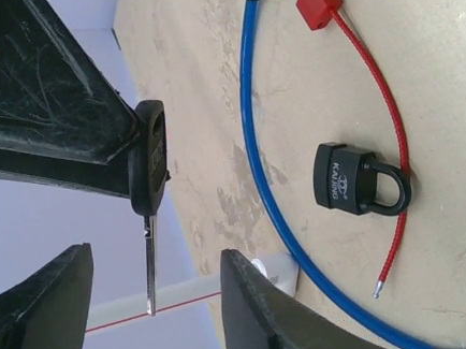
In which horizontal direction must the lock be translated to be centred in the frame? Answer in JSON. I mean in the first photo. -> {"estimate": "left"}
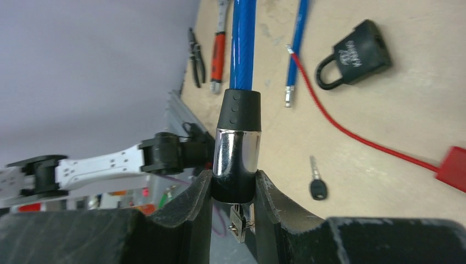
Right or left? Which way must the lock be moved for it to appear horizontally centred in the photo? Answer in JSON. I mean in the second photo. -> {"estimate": "left"}
